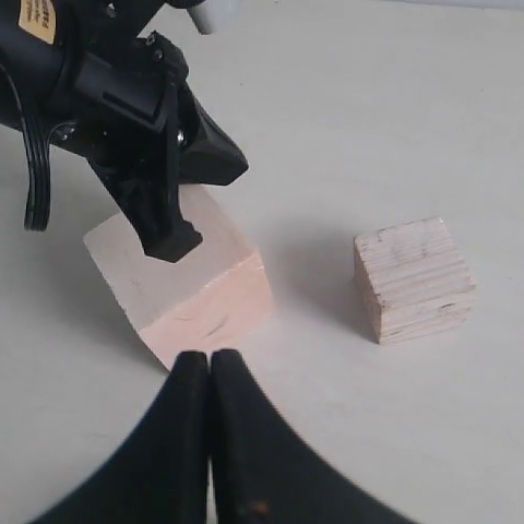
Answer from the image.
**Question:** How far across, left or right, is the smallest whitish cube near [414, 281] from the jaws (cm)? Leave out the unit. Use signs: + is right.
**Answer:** 11.6

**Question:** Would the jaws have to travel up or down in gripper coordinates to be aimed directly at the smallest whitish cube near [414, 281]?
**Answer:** down

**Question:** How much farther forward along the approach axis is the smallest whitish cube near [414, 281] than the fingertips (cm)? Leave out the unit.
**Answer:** 16.7

